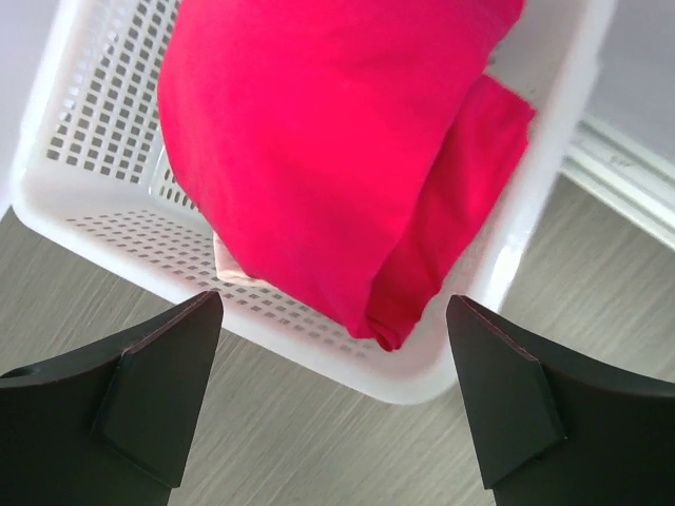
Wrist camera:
farthest of the basket at 107,148 and the crimson shirt at 317,138: the basket
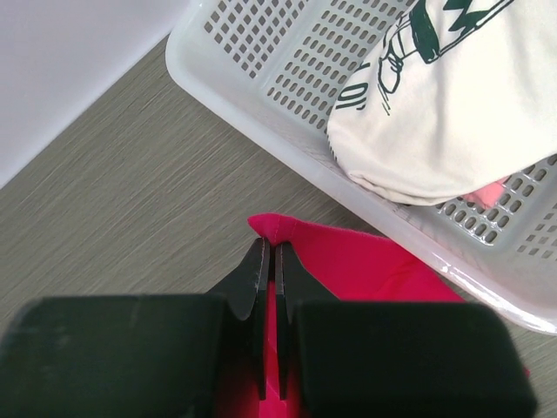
farthest of the basket at 261,87 and the surface at 269,118: the basket at 261,87
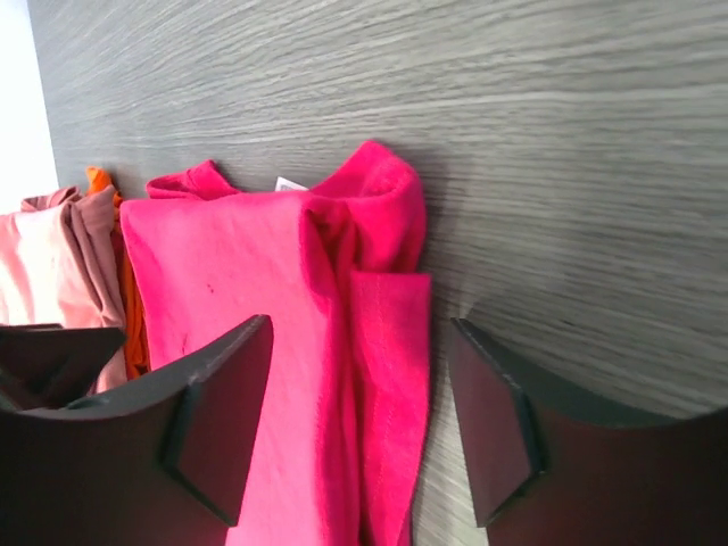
farthest of the surface at 526,465 and the surface at 313,208: the surface at 313,208
